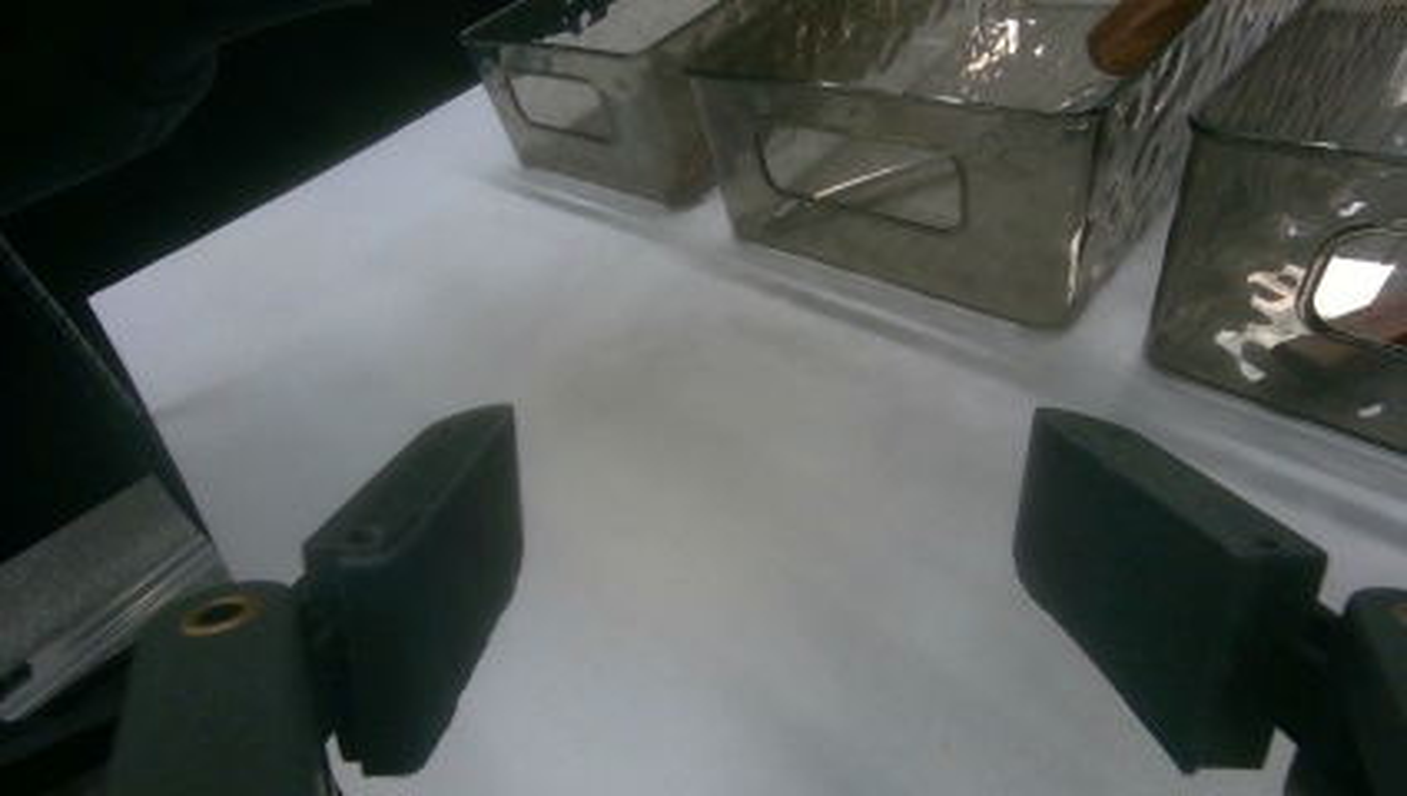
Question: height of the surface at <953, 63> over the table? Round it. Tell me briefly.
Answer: Its height is 0 centimetres.

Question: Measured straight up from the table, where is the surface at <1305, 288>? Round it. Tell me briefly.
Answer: It's 5 centimetres up.

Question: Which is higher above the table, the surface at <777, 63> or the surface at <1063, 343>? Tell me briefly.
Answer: It's the surface at <777, 63>.

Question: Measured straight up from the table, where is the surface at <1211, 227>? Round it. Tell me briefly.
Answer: Its height is 5 centimetres.

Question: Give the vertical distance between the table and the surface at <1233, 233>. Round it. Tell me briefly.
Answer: Its height is 5 centimetres.

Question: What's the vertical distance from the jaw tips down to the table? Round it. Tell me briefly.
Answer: The drop is 9 centimetres.

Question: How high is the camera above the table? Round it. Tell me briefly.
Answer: The camera is at 18 centimetres.

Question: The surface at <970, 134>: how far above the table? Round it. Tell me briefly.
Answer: It's 7 centimetres up.

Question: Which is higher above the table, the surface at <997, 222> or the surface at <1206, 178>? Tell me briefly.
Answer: It's the surface at <1206, 178>.

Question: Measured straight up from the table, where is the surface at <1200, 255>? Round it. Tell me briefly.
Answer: Its height is 5 centimetres.

